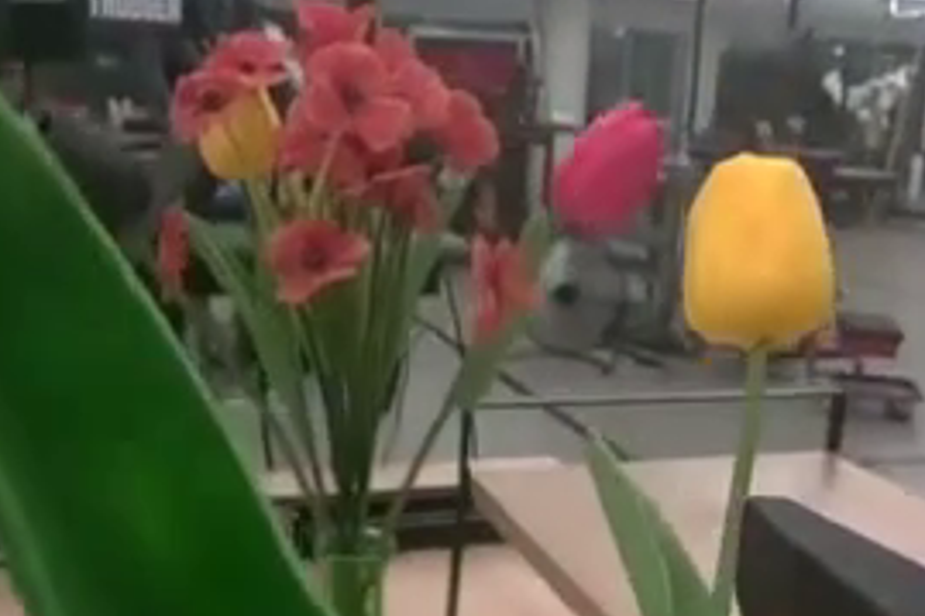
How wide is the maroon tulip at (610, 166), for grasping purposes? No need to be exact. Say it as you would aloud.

five centimetres

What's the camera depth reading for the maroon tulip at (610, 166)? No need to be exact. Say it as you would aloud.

thirty-nine centimetres

